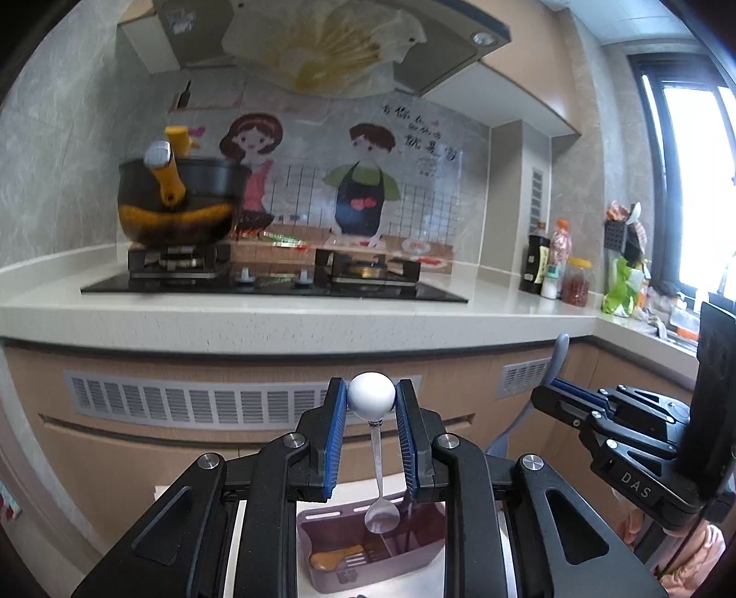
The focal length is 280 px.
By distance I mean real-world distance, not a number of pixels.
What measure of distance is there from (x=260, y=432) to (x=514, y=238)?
993mm

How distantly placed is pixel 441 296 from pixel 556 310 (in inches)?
12.60

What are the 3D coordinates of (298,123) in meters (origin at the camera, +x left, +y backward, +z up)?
(0.227, -0.737, 0.600)

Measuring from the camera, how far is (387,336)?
36.4 centimetres

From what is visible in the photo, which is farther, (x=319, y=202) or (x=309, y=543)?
(x=319, y=202)

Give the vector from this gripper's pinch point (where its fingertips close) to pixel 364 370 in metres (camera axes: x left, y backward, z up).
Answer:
(0.007, -0.264, -0.049)

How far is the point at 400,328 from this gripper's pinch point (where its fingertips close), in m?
0.241

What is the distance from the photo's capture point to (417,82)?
28.66 inches

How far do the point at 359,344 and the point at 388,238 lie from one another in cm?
66.9

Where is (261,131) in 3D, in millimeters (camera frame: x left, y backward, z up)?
(337, -707, 560)

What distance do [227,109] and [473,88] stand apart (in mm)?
807

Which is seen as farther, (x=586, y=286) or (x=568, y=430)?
(x=586, y=286)

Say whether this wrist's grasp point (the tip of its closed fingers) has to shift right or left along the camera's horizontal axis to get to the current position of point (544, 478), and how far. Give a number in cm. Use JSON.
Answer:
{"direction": "right", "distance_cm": 4.9}

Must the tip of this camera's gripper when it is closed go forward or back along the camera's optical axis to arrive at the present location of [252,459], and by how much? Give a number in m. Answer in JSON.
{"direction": "back", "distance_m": 0.057}

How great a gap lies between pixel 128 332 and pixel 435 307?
1.396 feet

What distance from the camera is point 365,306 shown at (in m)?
0.374

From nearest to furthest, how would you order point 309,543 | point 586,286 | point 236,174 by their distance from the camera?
point 309,543 → point 236,174 → point 586,286

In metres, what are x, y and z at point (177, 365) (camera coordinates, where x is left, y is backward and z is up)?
(0.248, -0.299, -0.070)

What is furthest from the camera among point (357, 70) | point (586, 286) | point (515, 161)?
point (515, 161)

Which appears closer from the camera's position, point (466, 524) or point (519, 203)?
point (466, 524)

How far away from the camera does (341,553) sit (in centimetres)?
28.5

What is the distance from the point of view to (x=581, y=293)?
2.507 ft

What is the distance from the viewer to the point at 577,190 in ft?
2.585

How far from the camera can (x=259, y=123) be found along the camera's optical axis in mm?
696

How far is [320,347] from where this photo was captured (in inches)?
13.25

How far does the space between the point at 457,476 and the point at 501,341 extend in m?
0.432

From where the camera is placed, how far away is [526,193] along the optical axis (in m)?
0.880
